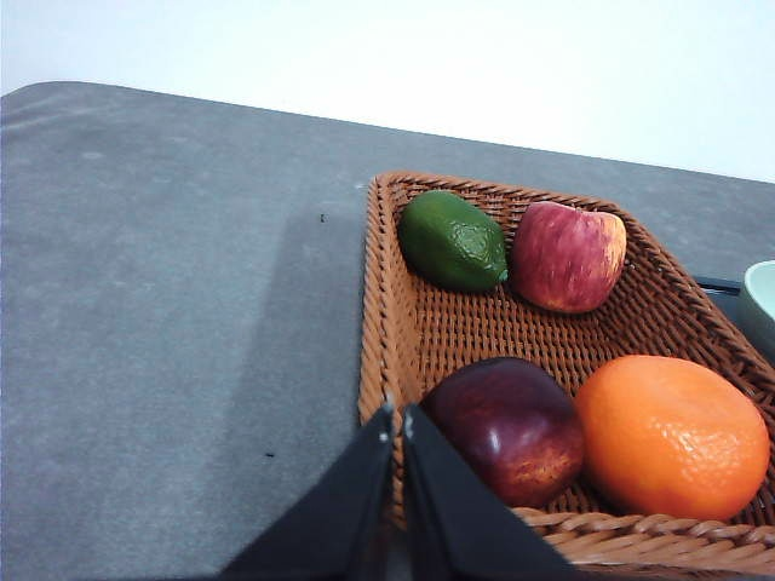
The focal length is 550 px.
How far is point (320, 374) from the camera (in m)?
0.305
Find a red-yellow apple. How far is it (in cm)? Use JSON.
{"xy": [568, 254], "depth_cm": 33.4}
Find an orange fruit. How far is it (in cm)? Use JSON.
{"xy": [669, 433], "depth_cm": 21.1}
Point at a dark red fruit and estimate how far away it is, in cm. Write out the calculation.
Position in the image: (509, 426)
Opposite edges: (464, 366), (566, 486)
Size in the image = sqrt((566 - 464)^2 + (486 - 366)^2) = 157 px
True size: about 5.8 cm
Distance from the camera = focal length * true size / size in the image = 550 * 5.8 / 157 = 20.3 cm
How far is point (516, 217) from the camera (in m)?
0.407
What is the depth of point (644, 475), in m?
0.212
